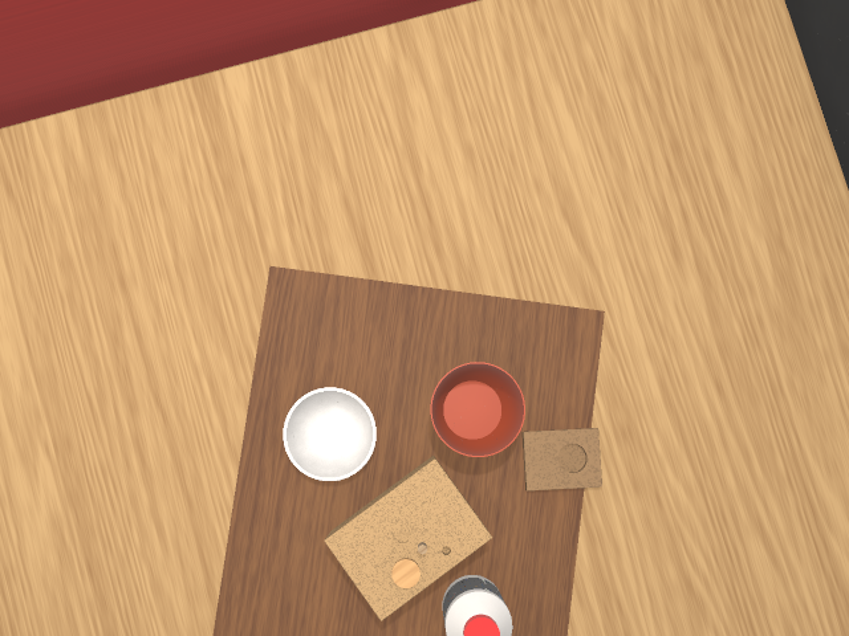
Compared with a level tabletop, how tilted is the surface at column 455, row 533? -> ~0°
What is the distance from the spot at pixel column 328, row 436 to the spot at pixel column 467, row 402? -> ~14 cm
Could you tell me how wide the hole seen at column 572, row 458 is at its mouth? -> ~3 cm
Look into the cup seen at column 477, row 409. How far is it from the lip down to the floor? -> ~8 cm
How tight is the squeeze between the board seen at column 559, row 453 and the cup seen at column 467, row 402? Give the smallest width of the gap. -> ~2 cm
